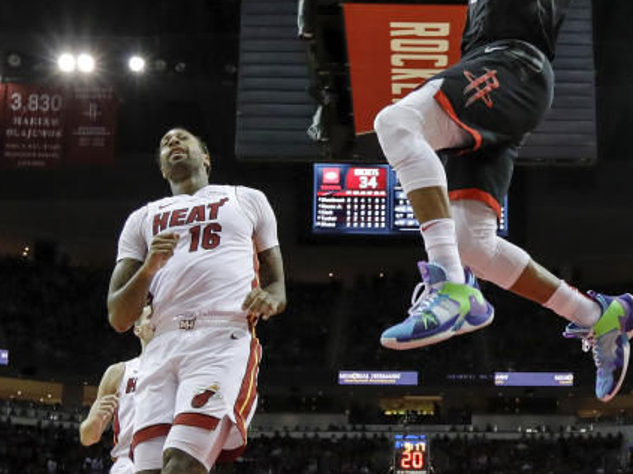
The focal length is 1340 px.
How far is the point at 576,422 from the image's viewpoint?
48274mm

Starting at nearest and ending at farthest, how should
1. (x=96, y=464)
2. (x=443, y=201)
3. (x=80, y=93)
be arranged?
(x=443, y=201) → (x=80, y=93) → (x=96, y=464)

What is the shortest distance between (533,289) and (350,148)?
1361 cm

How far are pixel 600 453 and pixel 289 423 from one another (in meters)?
11.2

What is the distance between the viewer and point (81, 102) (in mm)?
33055

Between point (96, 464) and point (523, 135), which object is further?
point (96, 464)

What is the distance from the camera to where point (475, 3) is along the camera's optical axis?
19.6ft

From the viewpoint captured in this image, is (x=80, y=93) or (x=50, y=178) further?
(x=50, y=178)

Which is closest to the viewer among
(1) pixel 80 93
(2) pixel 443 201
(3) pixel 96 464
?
(2) pixel 443 201

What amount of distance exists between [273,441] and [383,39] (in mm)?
29303

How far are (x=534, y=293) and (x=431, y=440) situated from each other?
40.3 m

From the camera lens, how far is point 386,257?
49780mm

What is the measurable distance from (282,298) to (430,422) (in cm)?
4218

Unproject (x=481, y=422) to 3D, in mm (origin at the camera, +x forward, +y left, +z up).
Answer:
(48462, -5969, -6733)

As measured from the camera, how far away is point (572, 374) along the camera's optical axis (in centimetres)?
4656

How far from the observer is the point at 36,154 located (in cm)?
3235

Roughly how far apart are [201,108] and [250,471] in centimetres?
1149

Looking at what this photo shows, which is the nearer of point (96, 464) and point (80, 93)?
point (80, 93)

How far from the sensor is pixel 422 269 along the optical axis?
5879 mm

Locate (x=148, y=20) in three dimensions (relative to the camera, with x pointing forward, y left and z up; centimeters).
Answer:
(3991, 490, 638)

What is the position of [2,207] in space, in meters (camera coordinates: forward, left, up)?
(47.27, 10.78, 1.04)

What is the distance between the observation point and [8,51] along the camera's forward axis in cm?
3417

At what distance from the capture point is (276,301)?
6593 mm
